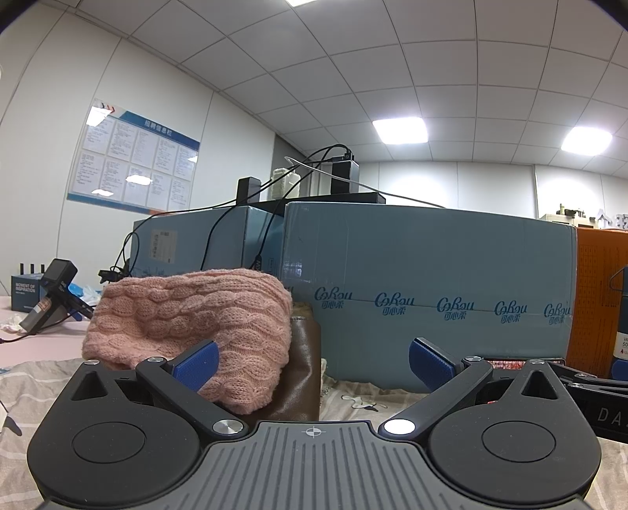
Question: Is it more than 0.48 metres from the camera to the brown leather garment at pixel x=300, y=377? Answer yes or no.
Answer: no

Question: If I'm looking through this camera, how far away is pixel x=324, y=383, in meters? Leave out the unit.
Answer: 0.39

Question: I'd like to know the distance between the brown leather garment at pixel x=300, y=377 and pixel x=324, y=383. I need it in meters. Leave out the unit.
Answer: 0.13

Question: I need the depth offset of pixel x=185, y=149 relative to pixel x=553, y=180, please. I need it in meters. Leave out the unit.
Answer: -0.59

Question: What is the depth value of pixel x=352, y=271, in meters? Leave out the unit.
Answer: 0.41

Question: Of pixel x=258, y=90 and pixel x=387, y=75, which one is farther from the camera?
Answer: pixel x=258, y=90

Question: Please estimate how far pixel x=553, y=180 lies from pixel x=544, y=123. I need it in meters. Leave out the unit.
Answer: 1.25

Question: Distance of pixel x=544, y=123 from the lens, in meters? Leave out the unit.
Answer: 2.12

